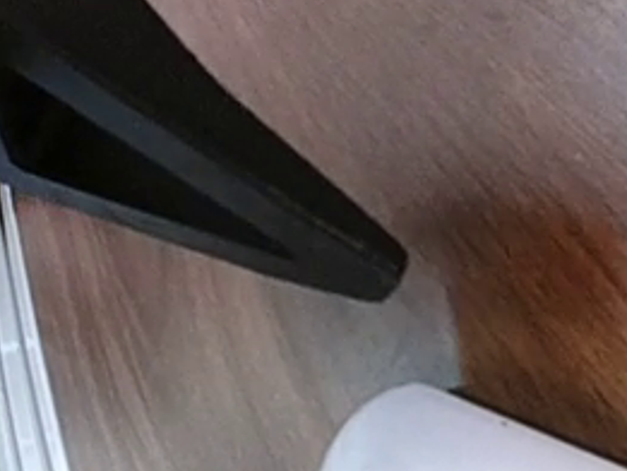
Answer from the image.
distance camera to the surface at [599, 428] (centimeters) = 9
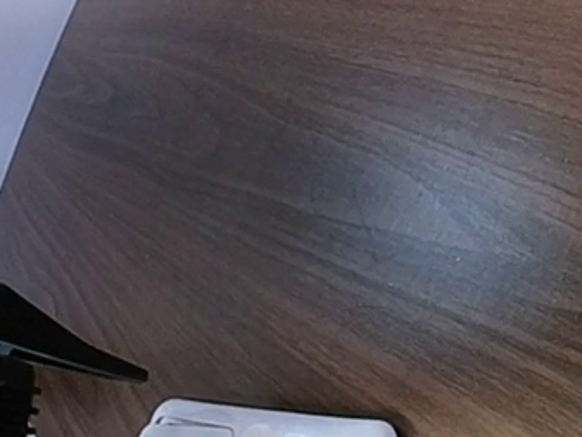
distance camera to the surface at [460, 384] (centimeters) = 19
